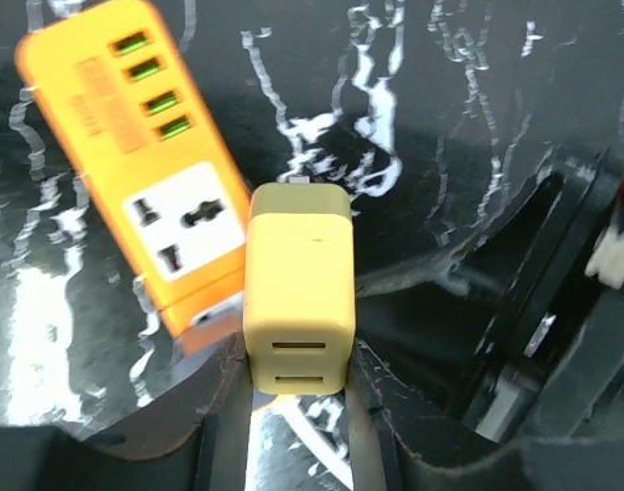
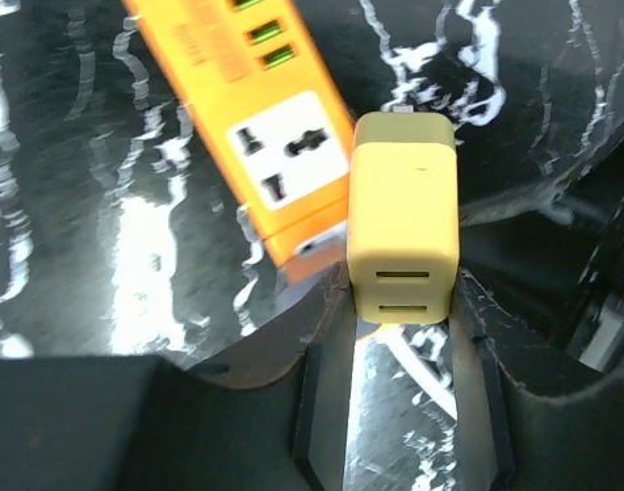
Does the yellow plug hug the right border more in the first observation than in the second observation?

no

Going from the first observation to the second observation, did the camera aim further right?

no

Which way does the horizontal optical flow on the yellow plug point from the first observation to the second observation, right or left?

right

